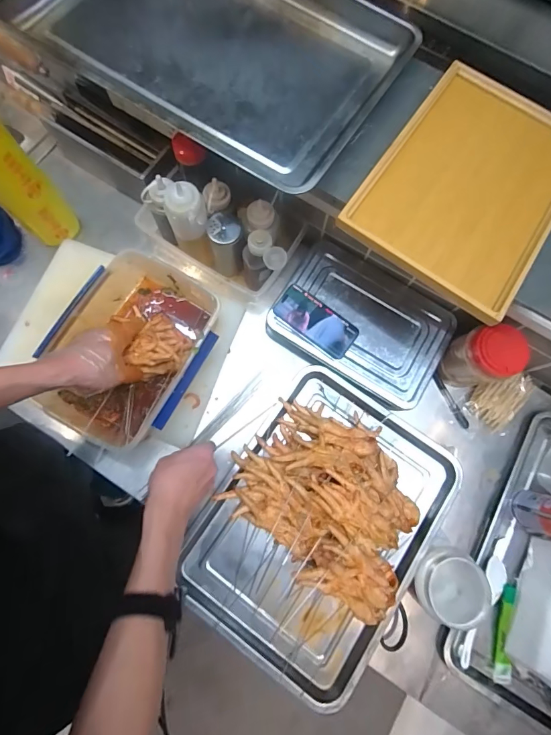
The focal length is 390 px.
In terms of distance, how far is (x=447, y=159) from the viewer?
1.815 feet

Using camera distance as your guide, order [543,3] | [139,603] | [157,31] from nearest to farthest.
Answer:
[139,603], [157,31], [543,3]

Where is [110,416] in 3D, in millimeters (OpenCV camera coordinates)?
(-294, 80, 720)

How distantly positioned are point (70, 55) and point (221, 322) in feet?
1.635

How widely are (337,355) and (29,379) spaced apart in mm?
479

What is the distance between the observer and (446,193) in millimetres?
546

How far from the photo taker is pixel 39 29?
574mm

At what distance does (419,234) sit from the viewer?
1.746 feet

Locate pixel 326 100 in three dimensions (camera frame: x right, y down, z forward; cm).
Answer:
(8.1, -42.6, 57.5)

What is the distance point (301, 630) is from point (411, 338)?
0.506 m

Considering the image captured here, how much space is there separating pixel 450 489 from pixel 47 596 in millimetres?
580

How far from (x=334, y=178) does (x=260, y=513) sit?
528 millimetres

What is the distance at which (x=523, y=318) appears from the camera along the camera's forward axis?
640 mm

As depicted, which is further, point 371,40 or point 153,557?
point 371,40

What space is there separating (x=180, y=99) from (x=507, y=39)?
1641mm

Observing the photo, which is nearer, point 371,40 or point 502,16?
point 371,40

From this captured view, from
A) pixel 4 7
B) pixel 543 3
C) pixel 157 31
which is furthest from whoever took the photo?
pixel 543 3

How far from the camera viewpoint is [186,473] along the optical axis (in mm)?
550

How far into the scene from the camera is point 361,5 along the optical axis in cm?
58.3

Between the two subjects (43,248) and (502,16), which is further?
(502,16)

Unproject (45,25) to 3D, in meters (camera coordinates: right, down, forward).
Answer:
(-0.373, -0.555, 0.577)

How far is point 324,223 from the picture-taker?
2.414ft

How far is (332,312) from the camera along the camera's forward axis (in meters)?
0.726
